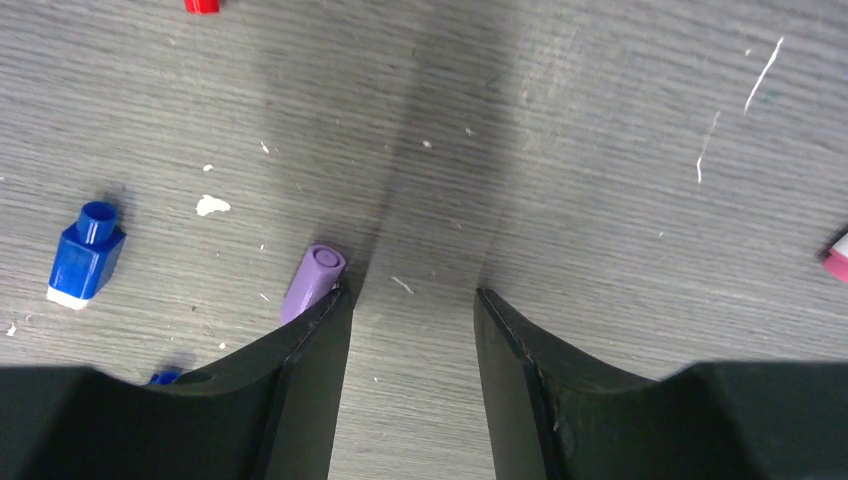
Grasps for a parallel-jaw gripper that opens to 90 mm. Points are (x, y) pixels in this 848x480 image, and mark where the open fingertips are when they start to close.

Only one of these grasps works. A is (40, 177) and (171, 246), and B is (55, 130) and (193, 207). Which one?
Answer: A

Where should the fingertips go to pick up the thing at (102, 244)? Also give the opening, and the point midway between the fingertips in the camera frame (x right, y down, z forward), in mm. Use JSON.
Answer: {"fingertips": [[32, 222], [153, 273]], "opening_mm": 36, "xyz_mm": [-102, 1, 135]}

